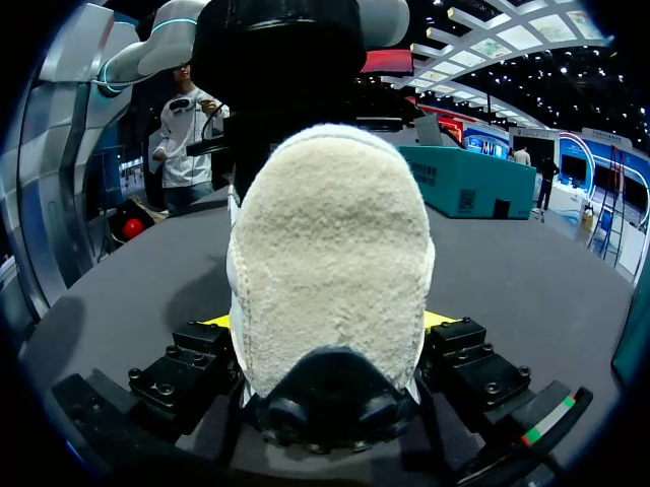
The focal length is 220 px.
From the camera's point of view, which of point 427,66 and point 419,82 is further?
point 419,82

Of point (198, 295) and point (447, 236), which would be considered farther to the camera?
point (447, 236)

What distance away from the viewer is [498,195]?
35.9 cm

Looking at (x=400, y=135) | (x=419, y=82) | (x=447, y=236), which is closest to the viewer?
(x=447, y=236)

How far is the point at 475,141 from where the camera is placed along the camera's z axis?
4.743 metres

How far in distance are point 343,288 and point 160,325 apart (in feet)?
0.554

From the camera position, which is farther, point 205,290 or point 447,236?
point 447,236

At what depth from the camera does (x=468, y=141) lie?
4649mm

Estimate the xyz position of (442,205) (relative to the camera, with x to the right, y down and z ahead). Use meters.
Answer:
(0.245, -0.062, 0.408)

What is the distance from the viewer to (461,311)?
0.147 metres

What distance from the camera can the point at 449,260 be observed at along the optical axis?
0.751 feet

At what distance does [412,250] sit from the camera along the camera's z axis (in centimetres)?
6.0

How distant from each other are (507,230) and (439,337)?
406mm

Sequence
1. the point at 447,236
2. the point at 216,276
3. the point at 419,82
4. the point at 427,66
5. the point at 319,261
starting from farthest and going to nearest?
the point at 419,82 > the point at 427,66 > the point at 447,236 > the point at 216,276 > the point at 319,261

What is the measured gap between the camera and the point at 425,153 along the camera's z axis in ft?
1.510

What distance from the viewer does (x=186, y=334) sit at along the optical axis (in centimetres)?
6.2

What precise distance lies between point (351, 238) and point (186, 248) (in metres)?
0.290

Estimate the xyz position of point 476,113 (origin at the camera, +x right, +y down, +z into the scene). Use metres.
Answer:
(4.123, -3.348, 4.145)

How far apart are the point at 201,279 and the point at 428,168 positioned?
0.500m

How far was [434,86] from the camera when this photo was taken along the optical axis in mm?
4096

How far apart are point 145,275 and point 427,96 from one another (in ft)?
20.286

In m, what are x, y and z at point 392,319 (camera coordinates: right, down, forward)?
(0.019, 0.024, 0.056)

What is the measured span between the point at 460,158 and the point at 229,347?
433 mm
